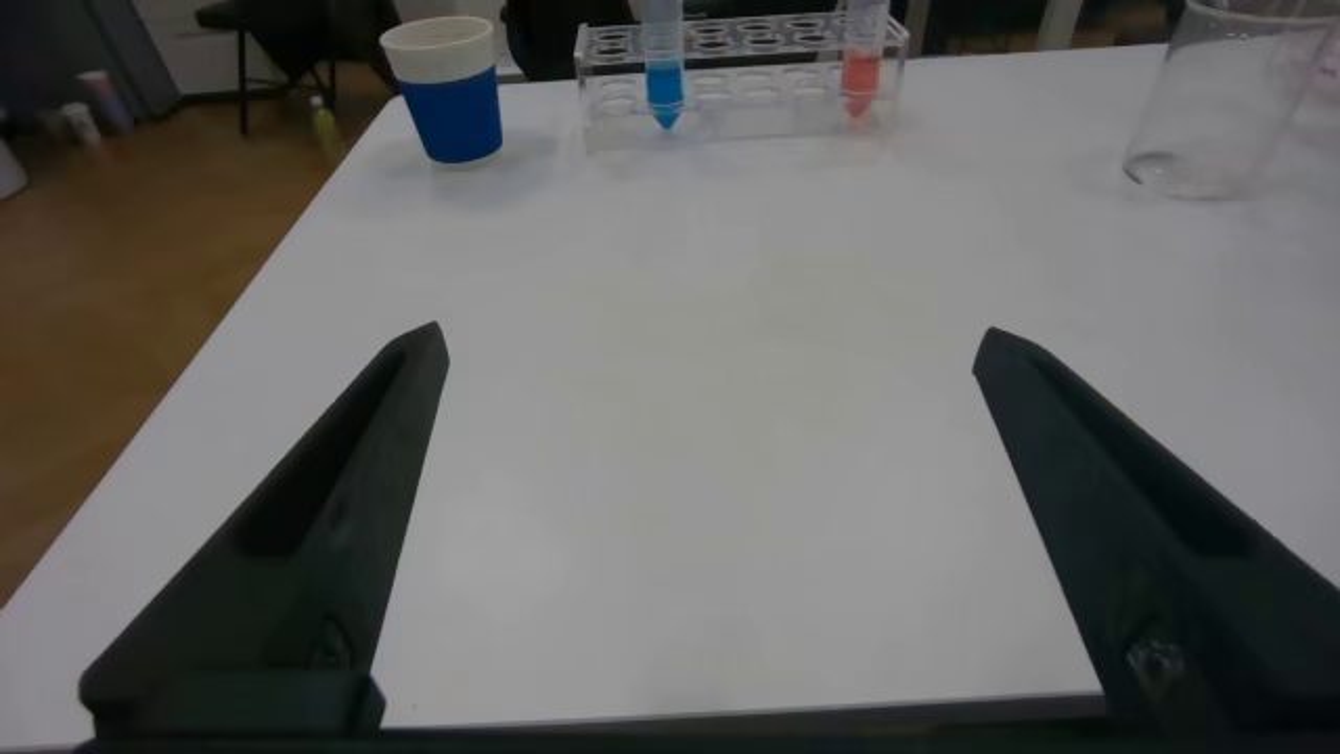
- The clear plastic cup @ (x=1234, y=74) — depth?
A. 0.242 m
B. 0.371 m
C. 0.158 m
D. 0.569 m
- B
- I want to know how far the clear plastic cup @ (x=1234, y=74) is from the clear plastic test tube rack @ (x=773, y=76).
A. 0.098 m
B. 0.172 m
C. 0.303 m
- C
